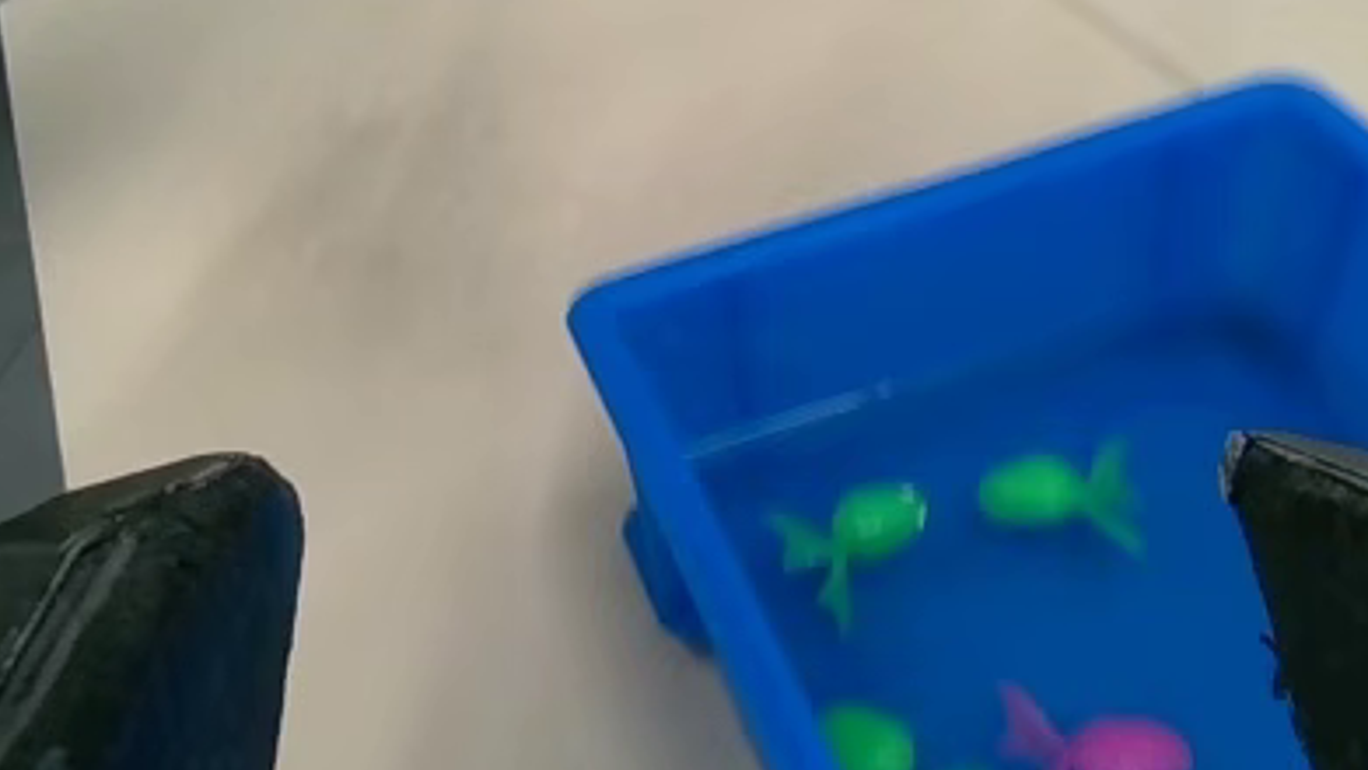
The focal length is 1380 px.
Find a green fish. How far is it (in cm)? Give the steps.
Location: (883, 516)
Edges: (813, 569), (907, 485)
Size in the image = √((907 - 813)² + (569 - 485)²) = 126 px
Physical size ≈ 3.0 cm
Depth = focal length · physical size / size in the image = 1380 · 3.0 / 126 = 32.9 cm
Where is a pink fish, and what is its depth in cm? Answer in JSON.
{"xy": [1124, 761], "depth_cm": 26.1}
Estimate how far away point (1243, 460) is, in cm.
9.9
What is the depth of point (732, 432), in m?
0.35
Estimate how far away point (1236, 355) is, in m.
0.35
